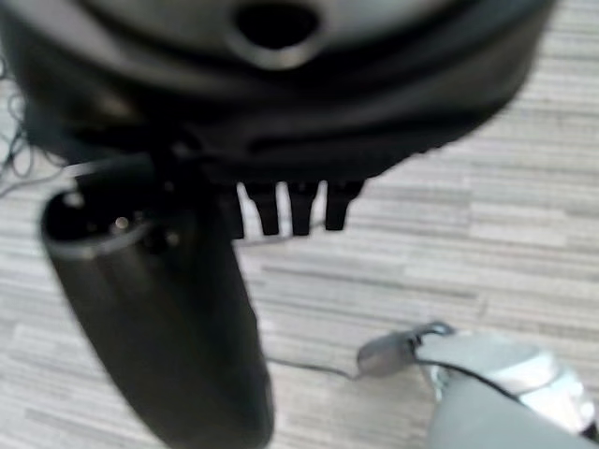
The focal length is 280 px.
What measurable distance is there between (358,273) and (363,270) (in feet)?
0.040

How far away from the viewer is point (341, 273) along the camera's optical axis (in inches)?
24.69

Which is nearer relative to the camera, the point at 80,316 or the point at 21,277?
the point at 80,316

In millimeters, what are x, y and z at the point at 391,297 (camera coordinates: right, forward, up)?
(202, 610, -141)

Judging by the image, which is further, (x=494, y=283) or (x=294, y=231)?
(x=494, y=283)

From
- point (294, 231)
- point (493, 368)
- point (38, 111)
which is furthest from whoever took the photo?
point (493, 368)

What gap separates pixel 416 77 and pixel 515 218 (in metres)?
0.716

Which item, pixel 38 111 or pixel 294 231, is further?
pixel 294 231

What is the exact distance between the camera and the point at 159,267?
0.167ft

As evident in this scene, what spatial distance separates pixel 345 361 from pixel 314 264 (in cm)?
21.2

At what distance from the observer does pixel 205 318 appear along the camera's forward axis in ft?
0.191

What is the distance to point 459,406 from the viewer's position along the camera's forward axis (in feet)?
0.781

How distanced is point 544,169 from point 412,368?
1.681 ft

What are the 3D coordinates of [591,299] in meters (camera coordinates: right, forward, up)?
(0.584, 0.553, -0.134)

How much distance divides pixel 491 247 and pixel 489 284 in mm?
79

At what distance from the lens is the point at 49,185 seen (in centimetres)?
76.3

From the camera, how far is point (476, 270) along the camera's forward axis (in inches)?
23.62

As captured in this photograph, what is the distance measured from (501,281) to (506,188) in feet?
0.662

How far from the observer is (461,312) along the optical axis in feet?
1.937

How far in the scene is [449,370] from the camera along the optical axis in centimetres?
31.3

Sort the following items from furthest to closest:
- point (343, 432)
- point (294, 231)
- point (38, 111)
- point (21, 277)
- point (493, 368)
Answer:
point (21, 277) → point (343, 432) → point (493, 368) → point (294, 231) → point (38, 111)

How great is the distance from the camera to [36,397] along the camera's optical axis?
2.275 feet

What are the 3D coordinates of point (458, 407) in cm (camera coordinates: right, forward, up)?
(13.5, 23.8, -14.8)
